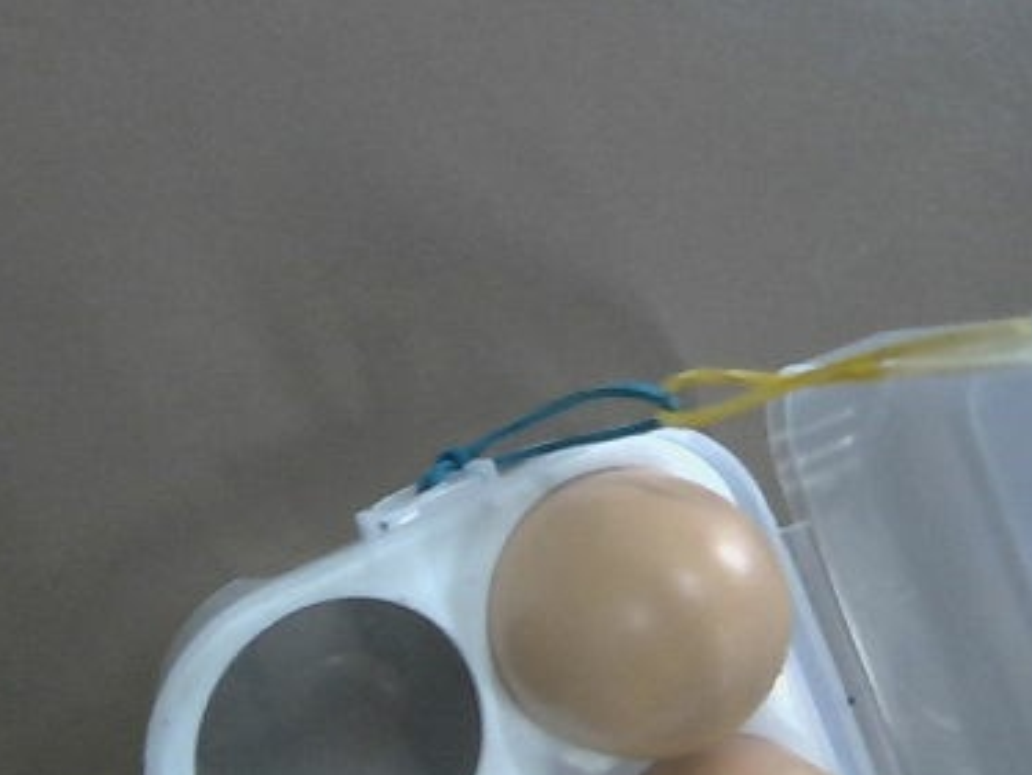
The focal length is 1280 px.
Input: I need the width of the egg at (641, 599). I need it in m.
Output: Around 0.043 meters.
